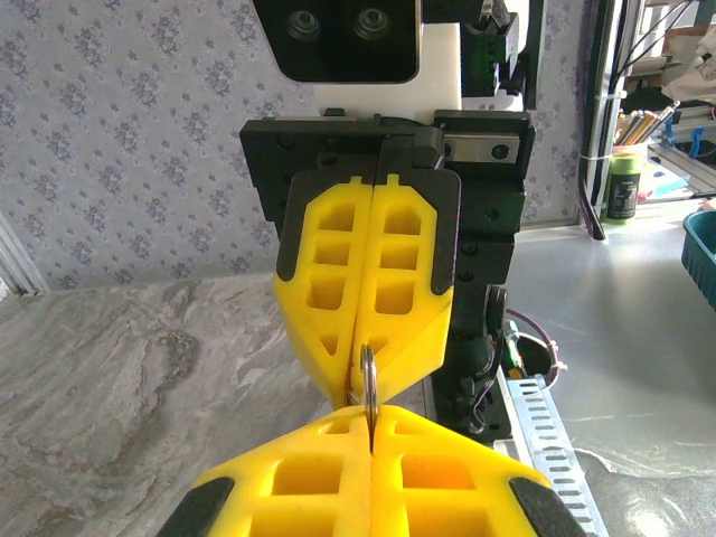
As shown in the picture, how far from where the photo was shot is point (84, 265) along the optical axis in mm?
826

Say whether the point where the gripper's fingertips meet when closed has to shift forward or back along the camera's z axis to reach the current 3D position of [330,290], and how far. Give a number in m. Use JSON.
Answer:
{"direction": "forward", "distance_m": 0.032}

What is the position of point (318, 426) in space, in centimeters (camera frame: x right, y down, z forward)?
(-0.8, 2.9, 8.0)

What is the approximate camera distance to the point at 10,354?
62.7 cm

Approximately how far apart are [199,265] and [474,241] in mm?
737

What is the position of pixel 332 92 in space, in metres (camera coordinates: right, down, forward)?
(-0.011, -0.063, 0.157)

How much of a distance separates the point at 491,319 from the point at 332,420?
0.348 m

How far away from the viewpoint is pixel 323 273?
0.123 meters

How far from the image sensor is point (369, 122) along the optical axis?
5.98 inches

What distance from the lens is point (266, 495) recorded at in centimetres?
6.1

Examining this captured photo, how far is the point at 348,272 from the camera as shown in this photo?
0.122m

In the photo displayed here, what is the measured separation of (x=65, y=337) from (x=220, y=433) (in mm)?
349

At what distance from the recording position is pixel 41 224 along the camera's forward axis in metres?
0.780

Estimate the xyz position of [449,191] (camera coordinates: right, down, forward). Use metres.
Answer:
(0.025, -0.023, 0.130)

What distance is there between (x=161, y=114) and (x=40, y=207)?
0.300m

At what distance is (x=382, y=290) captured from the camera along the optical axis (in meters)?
0.121

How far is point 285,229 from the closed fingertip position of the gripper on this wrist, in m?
0.065

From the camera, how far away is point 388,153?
0.451 ft

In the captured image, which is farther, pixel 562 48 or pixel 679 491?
pixel 562 48

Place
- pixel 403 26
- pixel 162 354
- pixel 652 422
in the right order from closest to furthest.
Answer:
1. pixel 403 26
2. pixel 652 422
3. pixel 162 354

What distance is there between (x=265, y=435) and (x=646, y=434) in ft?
1.203

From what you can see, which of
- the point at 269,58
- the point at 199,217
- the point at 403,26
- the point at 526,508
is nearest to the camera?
the point at 526,508

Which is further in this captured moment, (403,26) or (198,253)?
(198,253)

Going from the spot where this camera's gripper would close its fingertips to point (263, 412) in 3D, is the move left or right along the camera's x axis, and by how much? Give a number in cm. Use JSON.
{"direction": "left", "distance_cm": 11.1}

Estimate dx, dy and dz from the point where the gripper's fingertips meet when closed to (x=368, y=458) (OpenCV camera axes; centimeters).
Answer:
(-0.1, -0.5, -2.4)

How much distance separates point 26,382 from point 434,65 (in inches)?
26.46

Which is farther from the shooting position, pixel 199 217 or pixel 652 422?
pixel 199 217
